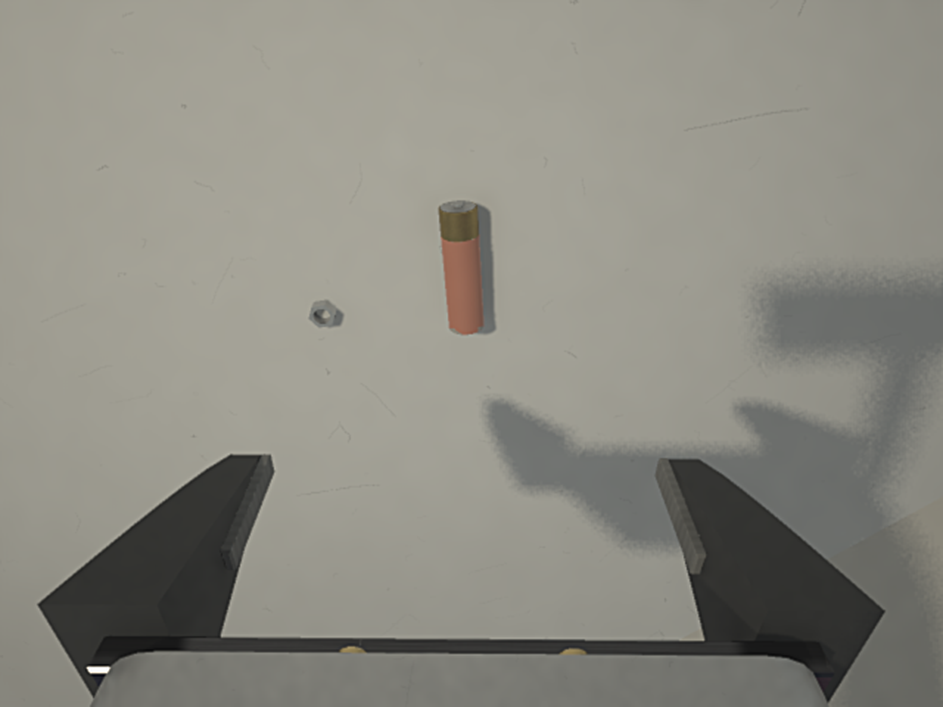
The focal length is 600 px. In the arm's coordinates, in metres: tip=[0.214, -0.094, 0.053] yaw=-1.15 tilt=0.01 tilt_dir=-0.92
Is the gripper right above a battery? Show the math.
Battery: at (461, 265)
Spot straight below the gripper: (464, 283)
Gap right in the image ≈ -0.001 m
Gap up in the image ≈ 0.007 m
Image right, in the arm's axes = (cos(yaw), sin(yaw)) = (cos(-1.15), sin(-1.15)) = (0.408, -0.913)
Image up, in the arm's axes = (-sin(yaw), cos(yaw)) = (0.913, 0.408)
Move = gap right × image right + gap up × image up = -0.001 × (0.408, -0.913) + 0.007 × (0.913, 0.408) = (0.006, 0.004) m
Target = tip + move = (0.214, -0.094) + (0.006, 0.004) = (0.220, -0.090) m
Length of the move = √(0.006² + 0.004²) = 0.007 m
Lined up (within 0.02 m)? 0.007 < 0.02, so yes
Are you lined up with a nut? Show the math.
Nut: at (318, 318)
Spot straight below the gripper: (464, 283)
Gap right in the image ≈ -0.059 m
Gap up in the image ≈ -0.023 m
Image right, in the arm's axes = (cos(yaw), sin(yaw)) = (cos(-1.15), sin(-1.15)) = (0.408, -0.913)
Image up, in the arm's axes = (-sin(yaw), cos(yaw)) = (0.913, 0.408)
Move = gap right × image right + gap up × image up = -0.059 × (0.408, -0.913) + (-0.023) × (0.913, 0.408) = (-0.045, 0.044) m
Target = tip + move = (0.214, -0.094) + (-0.045, 0.044) = (0.169, -0.050) m
Length of the move = √((-0.045)² + 0.044²) = 0.063 m
Lined up (within 0.02 m)? 0.063 ≥ 0.02, so no
